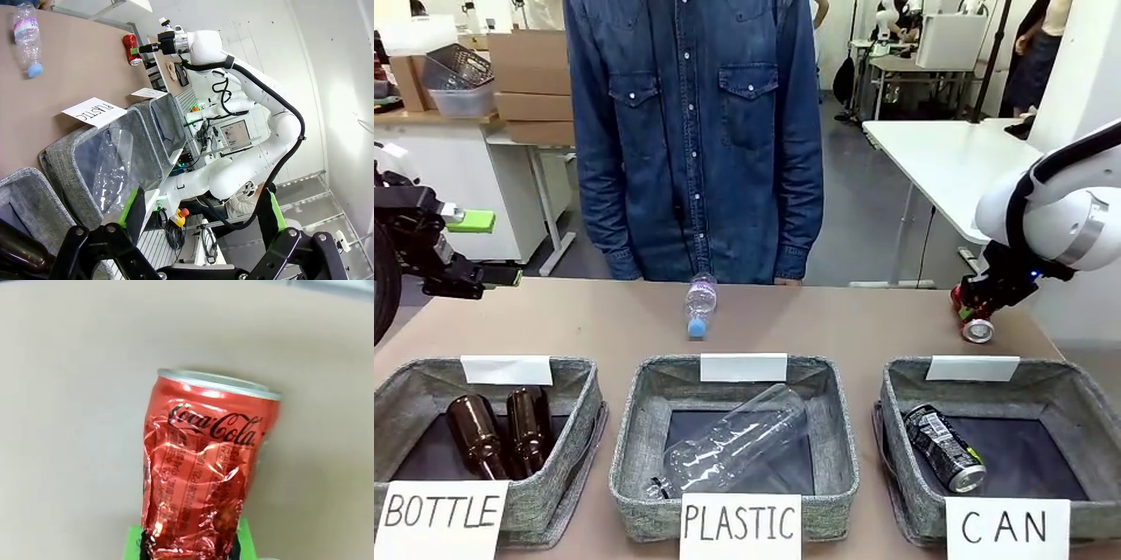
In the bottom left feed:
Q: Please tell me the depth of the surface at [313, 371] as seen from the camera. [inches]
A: about 6.4 inches
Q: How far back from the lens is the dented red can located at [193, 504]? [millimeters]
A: about 132 millimeters
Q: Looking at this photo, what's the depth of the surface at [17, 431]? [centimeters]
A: about 18.2 centimeters
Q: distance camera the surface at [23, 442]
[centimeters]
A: about 18.2 centimeters
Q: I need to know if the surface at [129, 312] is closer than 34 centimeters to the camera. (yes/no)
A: yes
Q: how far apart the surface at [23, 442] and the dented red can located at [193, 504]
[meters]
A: about 0.108 meters
